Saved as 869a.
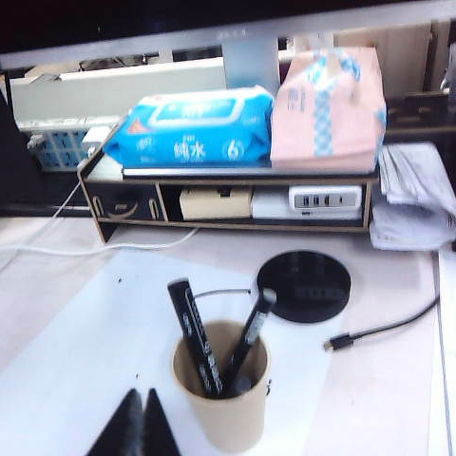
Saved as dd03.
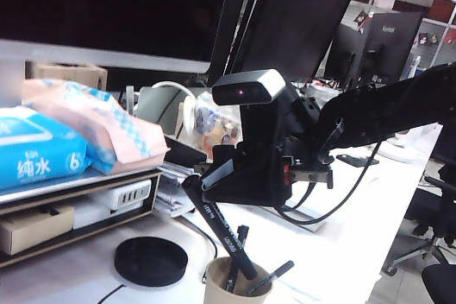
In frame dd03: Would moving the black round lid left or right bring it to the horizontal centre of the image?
Right
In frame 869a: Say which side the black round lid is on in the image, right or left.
Right
